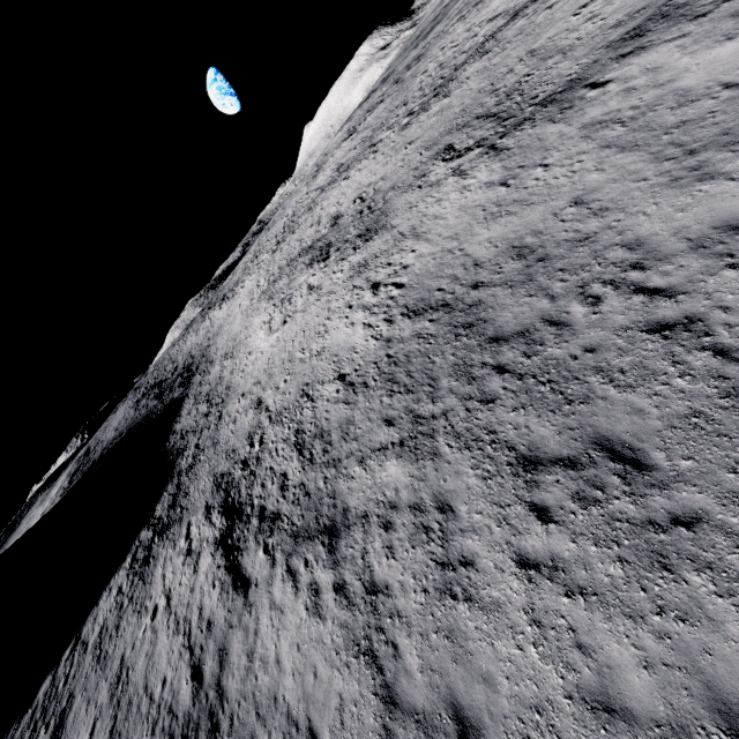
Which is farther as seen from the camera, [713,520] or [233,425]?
[233,425]

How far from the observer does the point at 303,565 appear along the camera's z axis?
1175cm

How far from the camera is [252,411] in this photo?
22.7 m

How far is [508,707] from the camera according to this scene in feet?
21.0

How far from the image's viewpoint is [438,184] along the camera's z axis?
68.0 ft

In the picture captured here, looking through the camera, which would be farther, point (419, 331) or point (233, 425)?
point (233, 425)

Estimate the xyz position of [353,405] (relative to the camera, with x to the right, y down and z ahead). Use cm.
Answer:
(-62, 145, 1469)

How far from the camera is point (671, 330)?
796 centimetres

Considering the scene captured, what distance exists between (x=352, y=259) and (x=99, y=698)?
81.1 feet

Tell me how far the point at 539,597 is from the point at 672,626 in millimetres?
1977

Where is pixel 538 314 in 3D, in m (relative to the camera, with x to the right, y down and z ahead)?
(4.88, -1.58, 10.66)

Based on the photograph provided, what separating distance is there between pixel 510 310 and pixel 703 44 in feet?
35.5

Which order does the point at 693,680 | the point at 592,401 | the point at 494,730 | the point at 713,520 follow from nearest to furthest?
the point at 693,680, the point at 713,520, the point at 494,730, the point at 592,401

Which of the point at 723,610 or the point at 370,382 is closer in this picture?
the point at 723,610

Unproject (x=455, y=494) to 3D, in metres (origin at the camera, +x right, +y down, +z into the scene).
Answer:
(2.18, 3.17, 9.34)

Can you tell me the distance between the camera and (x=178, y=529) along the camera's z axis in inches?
795

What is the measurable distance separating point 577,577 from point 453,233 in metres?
13.9

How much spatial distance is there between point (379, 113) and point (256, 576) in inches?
2167

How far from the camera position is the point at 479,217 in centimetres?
1570

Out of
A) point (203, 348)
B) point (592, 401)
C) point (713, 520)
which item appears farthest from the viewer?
point (203, 348)

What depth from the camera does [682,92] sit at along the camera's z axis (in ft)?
37.7

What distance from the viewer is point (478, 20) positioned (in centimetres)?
3525

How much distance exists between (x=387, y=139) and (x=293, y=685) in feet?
134
